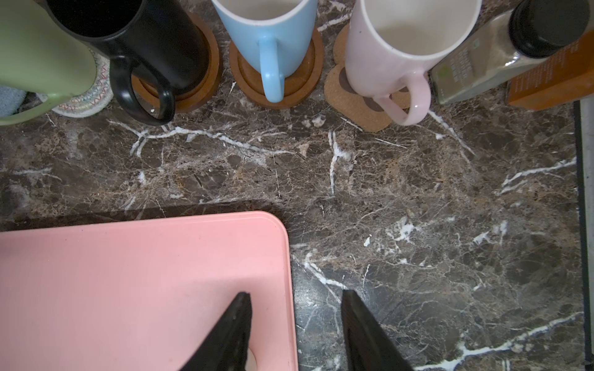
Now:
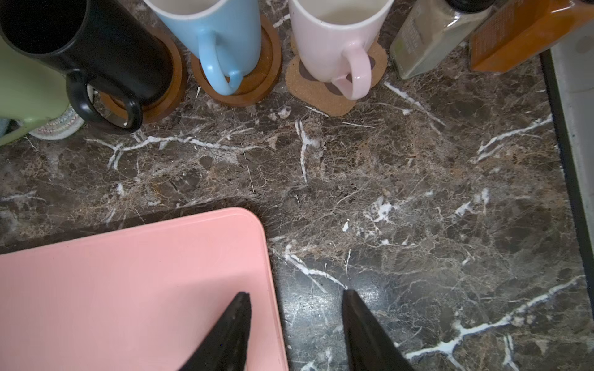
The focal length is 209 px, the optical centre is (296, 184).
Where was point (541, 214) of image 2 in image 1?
[552, 251]
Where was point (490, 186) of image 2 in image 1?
[509, 219]
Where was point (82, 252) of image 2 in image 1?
[97, 237]
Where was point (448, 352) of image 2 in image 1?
[450, 370]
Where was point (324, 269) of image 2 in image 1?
[342, 281]
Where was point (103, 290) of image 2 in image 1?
[116, 277]
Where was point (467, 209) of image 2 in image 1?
[485, 238]
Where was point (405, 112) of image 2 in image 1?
[438, 137]
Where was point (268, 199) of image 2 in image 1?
[293, 206]
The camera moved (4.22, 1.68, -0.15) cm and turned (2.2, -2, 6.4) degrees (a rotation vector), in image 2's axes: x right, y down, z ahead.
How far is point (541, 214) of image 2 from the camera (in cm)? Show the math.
Match in image 1: (552, 251)
Lens distortion: small
Corrected for the turn = (552, 251) rotated by (-2.2, 2, -6.4) degrees = (581, 232)
Shift in x = 581 - 541 = 40 px
Pixels from centre = 581 - 296 = 285 px
Depth = (focal length * move right - pixels from centre * move ahead) / shift = (209 * 4.22 - 285 * (-0.15)) / 40 = (881.98 - (-42.75)) / 40 = 924.73 / 40 = 23.1 cm
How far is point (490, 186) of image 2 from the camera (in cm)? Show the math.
Match in image 1: (509, 219)
Lens distortion: small
Corrected for the turn = (509, 219) rotated by (-2.2, 2, -6.4) degrees = (529, 203)
Shift in x = 529 - 490 = 39 px
Pixels from centre = 529 - 296 = 233 px
Depth = (focal length * move right - pixels from centre * move ahead) / shift = (209 * 4.22 - 233 * (-0.15)) / 39 = (881.98 - (-34.95)) / 39 = 916.93 / 39 = 23.5 cm
